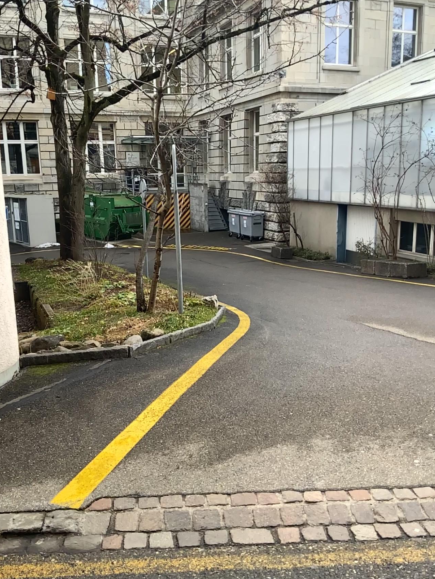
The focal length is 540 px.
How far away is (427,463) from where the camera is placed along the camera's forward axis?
3028 mm

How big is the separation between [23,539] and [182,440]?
1096mm

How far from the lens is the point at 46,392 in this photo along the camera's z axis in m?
4.09

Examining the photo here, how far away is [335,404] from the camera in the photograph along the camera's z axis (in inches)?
154

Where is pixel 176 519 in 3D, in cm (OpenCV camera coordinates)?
(-19, 107, 256)

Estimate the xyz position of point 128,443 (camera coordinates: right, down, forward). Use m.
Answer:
(-0.53, 0.91, 3.25)

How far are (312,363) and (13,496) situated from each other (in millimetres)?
2914

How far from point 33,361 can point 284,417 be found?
7.84ft

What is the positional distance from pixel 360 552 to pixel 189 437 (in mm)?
1267

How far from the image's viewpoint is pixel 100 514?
258 centimetres

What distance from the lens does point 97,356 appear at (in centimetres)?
503

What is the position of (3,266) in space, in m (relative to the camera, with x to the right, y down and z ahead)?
(-1.68, -0.18, 4.27)

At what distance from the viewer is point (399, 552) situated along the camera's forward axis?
238cm

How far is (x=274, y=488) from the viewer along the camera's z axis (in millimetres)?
2793

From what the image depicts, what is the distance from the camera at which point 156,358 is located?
498 cm

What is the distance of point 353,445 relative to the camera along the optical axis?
3239mm

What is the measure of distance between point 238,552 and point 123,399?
5.90 feet
